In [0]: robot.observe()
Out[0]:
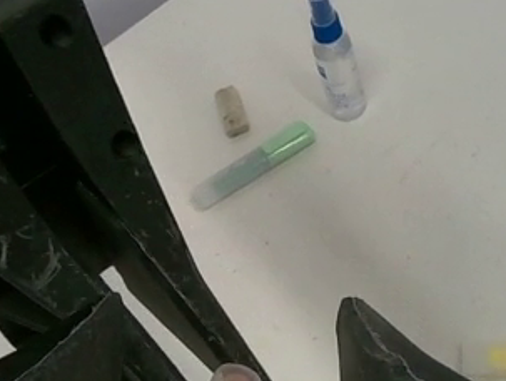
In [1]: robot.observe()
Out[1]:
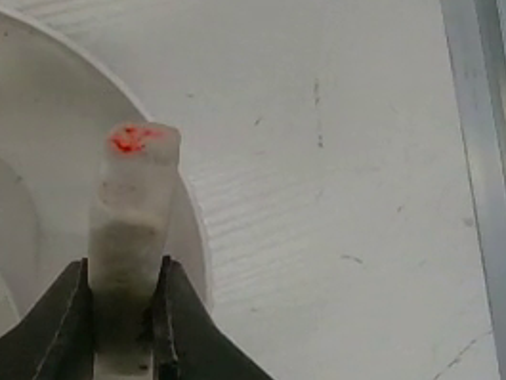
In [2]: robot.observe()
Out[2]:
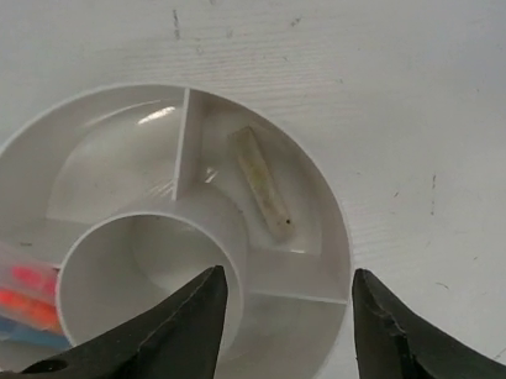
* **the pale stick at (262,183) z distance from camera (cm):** 26.6
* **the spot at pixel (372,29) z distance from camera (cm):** 27.0
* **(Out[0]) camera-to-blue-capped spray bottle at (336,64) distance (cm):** 53.1
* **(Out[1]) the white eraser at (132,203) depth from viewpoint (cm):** 11.0
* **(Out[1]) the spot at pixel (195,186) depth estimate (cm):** 27.3
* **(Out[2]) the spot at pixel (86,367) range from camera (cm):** 7.5
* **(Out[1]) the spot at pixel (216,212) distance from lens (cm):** 27.7
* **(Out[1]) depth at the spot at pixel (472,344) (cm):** 31.8
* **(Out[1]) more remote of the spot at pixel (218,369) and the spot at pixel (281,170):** spot at pixel (281,170)
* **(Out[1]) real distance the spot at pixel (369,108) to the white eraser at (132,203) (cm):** 18.8
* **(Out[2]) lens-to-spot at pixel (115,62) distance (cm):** 27.2
